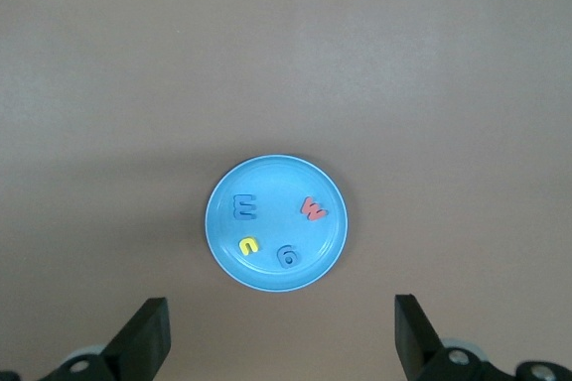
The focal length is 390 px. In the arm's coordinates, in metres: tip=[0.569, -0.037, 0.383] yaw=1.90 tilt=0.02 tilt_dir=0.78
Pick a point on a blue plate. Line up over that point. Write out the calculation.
Blue plate: at (277, 178)
Where the gripper would land: (295, 168)
Offset right in the picture ~ -0.026 m
Offset up in the picture ~ -0.013 m
Picture right, in the arm's axes = (cos(yaw), sin(yaw)) = (cos(1.90), sin(1.90)) = (-0.323, 0.946)
Picture up, in the arm's axes = (-sin(yaw), cos(yaw)) = (-0.946, -0.323)
Move = offset right * picture right + offset up * picture up = -0.026 * (-0.323, 0.946) + (-0.013) * (-0.946, -0.323) = (0.021, -0.020) m
Goal = tip + move = (0.569, -0.037) + (0.021, -0.020) = (0.590, -0.057) m
Length of the move = sqrt(0.021**2 + (-0.020)**2) = 0.029 m
Lined up before the move (within 0.02 m)? 0.029 >= 0.02, so no
